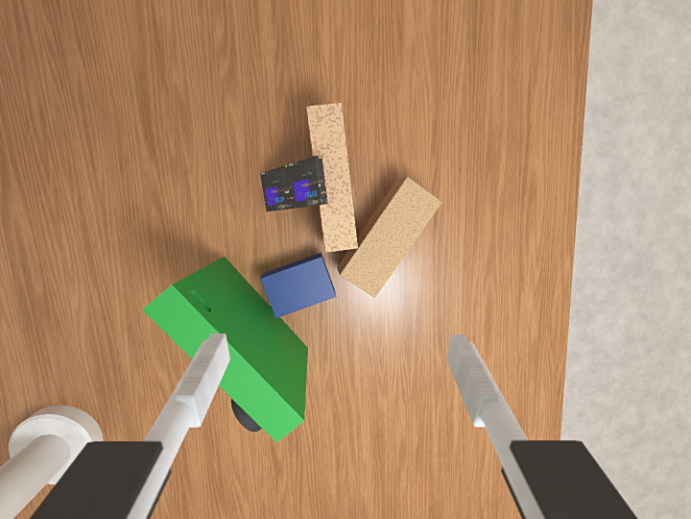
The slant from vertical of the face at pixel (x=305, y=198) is 38 degrees.
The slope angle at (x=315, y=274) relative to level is 0 degrees.
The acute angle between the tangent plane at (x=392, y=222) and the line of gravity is 90 degrees.
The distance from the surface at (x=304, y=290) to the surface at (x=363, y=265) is 3 inches.
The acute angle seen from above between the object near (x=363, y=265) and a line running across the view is 56 degrees.
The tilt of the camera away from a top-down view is 11 degrees.
